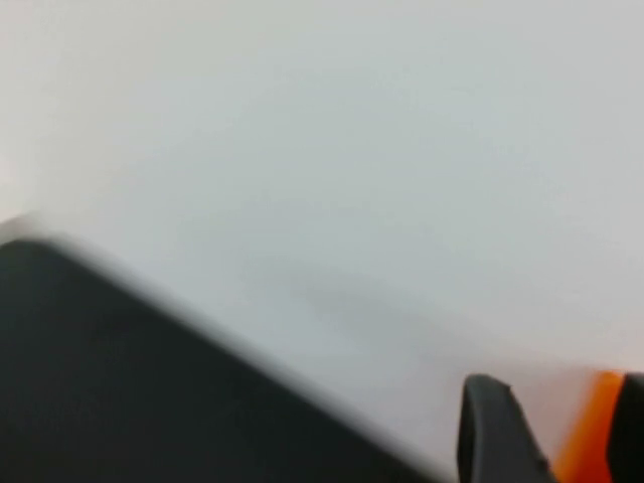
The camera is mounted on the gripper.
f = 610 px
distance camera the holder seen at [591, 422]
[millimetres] The camera is 356 millimetres from the holder seen at [591, 422].
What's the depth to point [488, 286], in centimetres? Around 35.6 centimetres.
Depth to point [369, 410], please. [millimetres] Around 401 millimetres.
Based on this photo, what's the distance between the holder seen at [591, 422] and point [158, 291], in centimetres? Around 30.5 centimetres.
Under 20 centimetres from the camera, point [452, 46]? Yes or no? No
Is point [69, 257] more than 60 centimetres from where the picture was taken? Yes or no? No
